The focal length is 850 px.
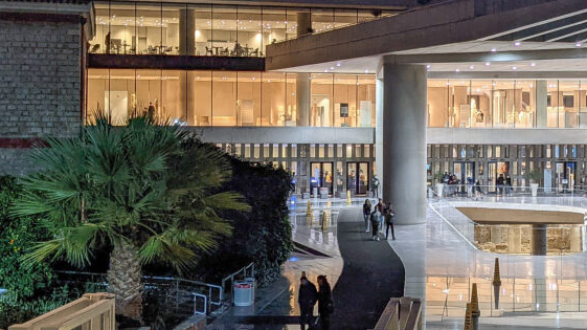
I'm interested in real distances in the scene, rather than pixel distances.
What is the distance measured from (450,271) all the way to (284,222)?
501 centimetres

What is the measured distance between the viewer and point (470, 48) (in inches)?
1242

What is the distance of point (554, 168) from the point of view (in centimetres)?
5068

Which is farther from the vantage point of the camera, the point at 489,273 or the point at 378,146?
the point at 378,146

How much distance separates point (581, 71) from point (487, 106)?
8.59 metres

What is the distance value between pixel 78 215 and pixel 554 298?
969 centimetres

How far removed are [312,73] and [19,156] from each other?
27.6m

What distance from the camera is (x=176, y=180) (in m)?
15.8

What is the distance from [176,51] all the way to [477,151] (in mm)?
19058

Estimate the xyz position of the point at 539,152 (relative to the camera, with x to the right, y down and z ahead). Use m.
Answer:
(15.01, -0.72, 50.70)

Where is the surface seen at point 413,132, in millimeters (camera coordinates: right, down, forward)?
(4837, -1295, 33951)

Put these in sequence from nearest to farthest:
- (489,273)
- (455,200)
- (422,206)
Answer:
(489,273)
(422,206)
(455,200)

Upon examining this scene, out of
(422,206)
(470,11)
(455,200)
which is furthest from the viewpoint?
(455,200)

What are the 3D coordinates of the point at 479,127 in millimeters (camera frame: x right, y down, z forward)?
(10999, -2202, 49423)

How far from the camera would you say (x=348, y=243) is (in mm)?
28750

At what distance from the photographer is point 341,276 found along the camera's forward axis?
2243 centimetres

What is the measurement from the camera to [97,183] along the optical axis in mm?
15149

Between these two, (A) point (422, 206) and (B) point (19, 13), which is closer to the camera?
(B) point (19, 13)

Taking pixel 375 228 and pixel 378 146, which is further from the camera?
pixel 378 146

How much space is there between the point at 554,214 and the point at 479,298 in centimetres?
2059

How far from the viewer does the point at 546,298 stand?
1774 cm

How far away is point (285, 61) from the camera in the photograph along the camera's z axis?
136 ft

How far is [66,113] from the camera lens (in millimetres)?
24593
